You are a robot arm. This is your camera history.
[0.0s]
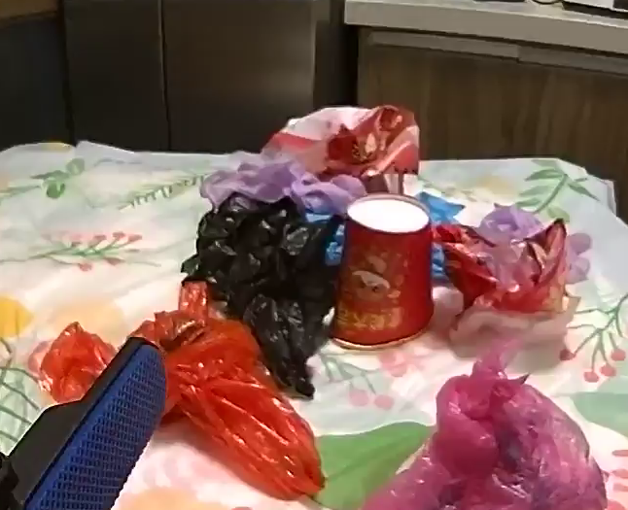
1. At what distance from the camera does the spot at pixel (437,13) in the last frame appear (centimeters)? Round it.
101
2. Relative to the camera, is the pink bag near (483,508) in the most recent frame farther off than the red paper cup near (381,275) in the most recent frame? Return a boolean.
false
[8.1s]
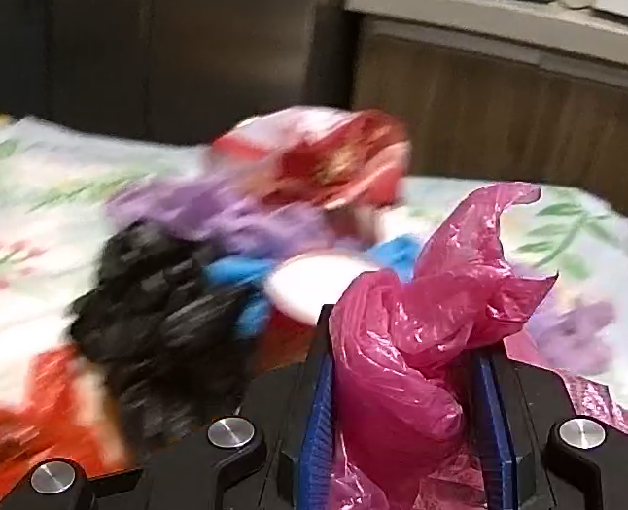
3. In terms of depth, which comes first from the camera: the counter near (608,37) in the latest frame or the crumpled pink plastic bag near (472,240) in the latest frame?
crumpled pink plastic bag
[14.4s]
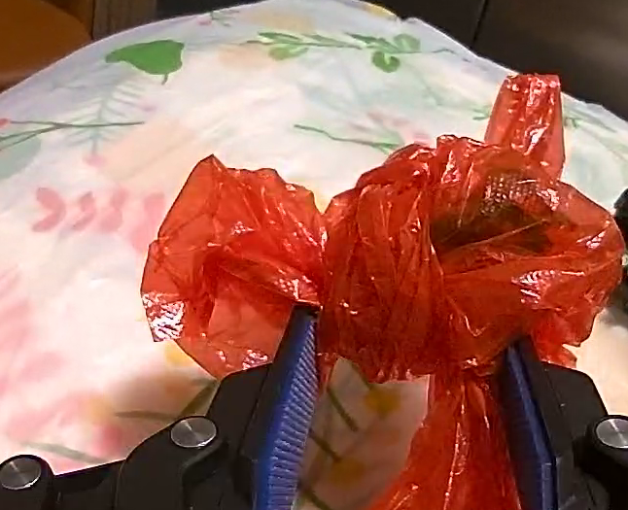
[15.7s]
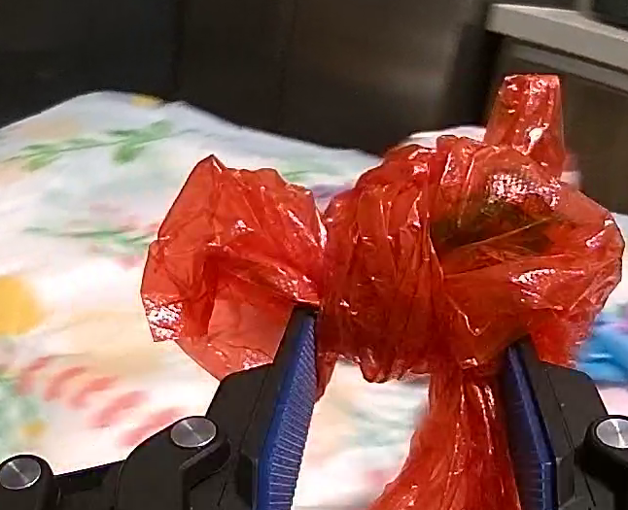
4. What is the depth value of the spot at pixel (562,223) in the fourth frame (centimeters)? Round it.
11
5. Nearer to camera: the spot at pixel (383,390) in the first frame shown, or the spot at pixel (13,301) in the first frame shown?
spot at pixel (383,390) in the first frame shown
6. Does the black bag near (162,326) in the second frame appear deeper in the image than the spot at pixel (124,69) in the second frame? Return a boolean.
false
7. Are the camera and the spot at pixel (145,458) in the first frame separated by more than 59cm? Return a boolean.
false
